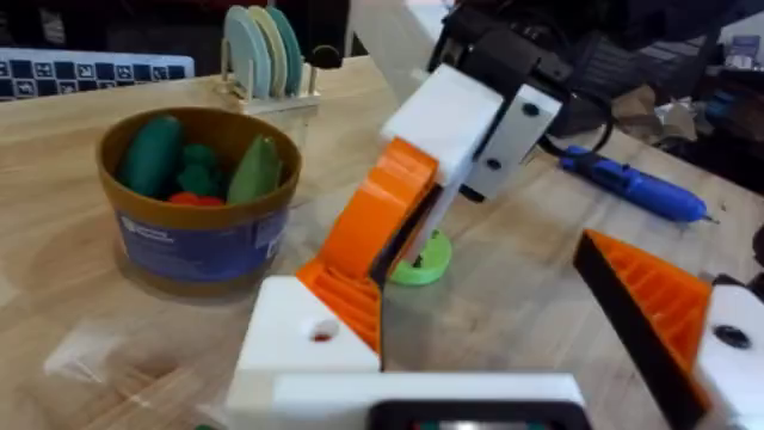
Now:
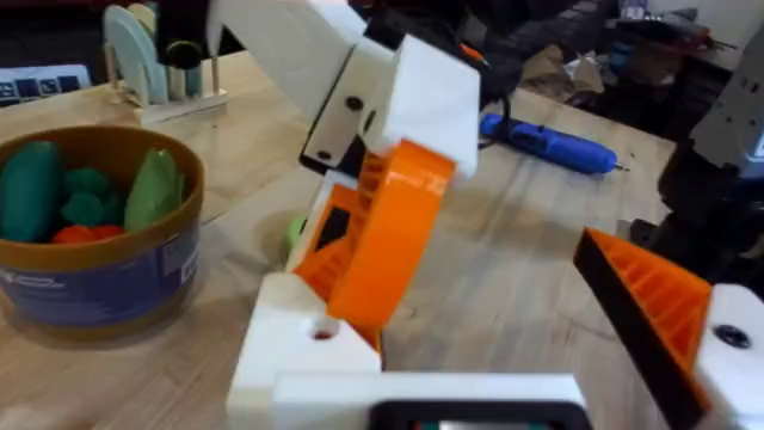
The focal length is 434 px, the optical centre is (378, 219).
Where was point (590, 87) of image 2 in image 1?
[682, 134]
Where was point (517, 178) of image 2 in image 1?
[593, 215]
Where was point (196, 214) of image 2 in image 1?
[289, 199]
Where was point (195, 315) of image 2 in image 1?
hidden
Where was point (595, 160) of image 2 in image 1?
[681, 207]
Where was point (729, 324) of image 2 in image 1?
on the gripper
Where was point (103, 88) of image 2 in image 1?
[213, 79]
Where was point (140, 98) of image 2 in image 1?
[245, 91]
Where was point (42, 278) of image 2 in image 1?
[158, 231]
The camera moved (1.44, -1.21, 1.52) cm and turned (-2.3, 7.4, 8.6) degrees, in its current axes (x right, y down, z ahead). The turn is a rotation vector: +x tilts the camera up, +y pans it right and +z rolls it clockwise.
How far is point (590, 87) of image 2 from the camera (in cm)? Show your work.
In image 1: (682, 134)
Lens distortion: small
Without the rotation = (682, 134) rotated by (2.3, -7.4, -8.6) degrees = (592, 85)
Parallax in x = 592 - 590 = 2 px, too small to triangulate
Depth: about 155.0 cm
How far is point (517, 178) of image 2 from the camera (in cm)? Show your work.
In image 1: (593, 215)
Lens distortion: small
Without the rotation = (593, 215) rotated by (2.3, -7.4, -8.6) degrees = (524, 172)
Parallax in x = 524 - 517 = 7 px, too small to triangulate
Depth: about 60.2 cm
